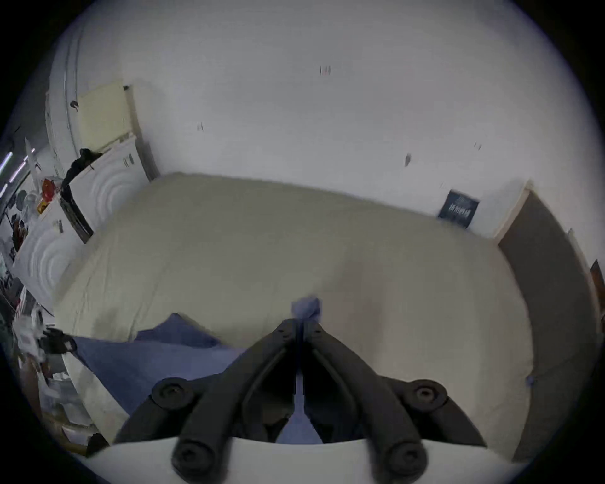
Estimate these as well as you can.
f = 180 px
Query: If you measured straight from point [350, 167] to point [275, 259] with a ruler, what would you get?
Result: About 48.4 cm
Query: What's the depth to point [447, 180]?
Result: About 54.4 cm
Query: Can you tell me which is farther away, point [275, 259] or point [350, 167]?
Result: Point [350, 167]
